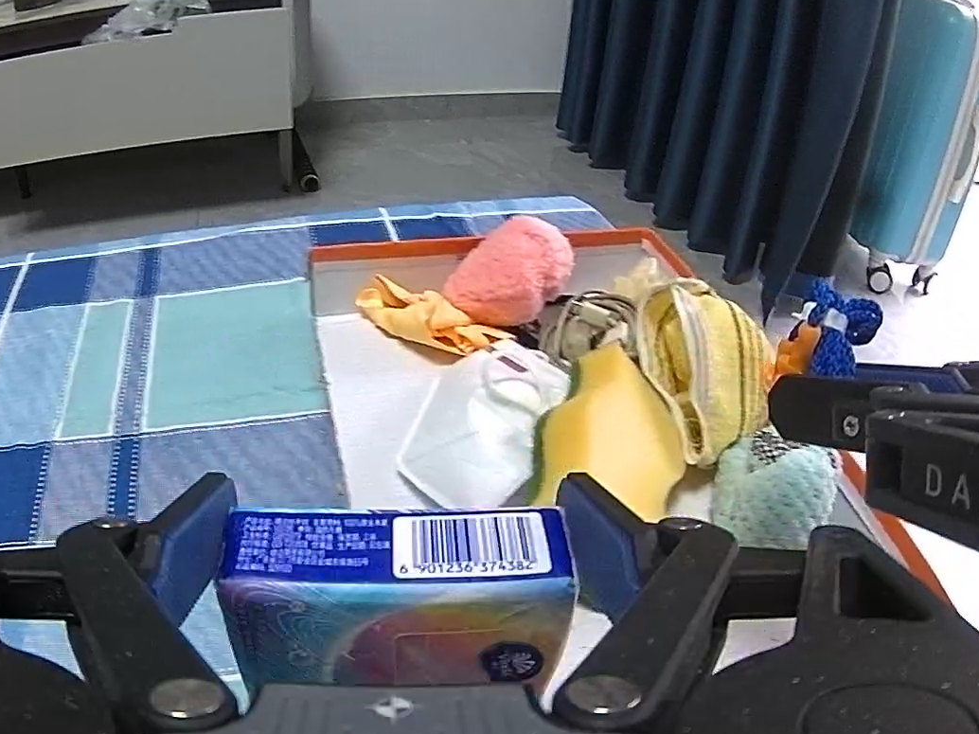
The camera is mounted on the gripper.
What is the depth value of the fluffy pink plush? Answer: Approximately 0.396 m.
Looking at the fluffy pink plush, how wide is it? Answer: 0.073 m wide.
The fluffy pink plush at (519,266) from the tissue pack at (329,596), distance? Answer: 0.298 m or so.
